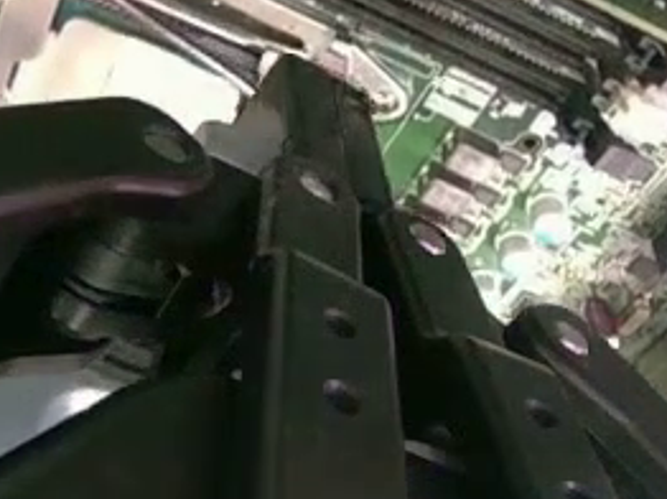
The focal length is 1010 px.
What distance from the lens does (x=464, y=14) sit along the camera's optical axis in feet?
0.64

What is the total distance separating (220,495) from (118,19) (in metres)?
0.14

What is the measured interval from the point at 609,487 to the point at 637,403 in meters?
0.03

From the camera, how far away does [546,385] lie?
0.10 metres

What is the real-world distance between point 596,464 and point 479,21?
0.12 meters

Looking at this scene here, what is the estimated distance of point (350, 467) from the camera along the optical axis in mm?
77

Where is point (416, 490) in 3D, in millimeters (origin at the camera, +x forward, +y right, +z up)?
(91, 7, -21)

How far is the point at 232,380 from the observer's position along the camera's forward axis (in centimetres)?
8.9

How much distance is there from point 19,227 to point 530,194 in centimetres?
15.4

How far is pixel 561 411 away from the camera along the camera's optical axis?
0.10 metres

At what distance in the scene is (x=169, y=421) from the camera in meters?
0.08

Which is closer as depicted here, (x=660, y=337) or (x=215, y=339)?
(x=215, y=339)

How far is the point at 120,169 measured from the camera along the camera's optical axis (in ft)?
0.33

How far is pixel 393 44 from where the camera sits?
0.20 meters

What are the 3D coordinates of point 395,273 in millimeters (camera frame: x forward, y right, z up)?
(119, 7, -3)

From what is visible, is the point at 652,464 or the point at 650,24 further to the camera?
the point at 650,24

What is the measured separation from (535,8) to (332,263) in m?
0.11

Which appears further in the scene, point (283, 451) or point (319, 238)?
point (319, 238)

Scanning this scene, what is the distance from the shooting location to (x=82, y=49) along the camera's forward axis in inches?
7.83

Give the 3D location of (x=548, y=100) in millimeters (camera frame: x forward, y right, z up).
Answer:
(205, 43, 30)

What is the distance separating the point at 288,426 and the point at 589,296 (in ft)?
0.59

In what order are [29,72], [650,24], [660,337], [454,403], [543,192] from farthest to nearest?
[660,337]
[543,192]
[29,72]
[650,24]
[454,403]

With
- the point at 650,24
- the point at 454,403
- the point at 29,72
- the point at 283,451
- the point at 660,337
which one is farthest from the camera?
the point at 660,337
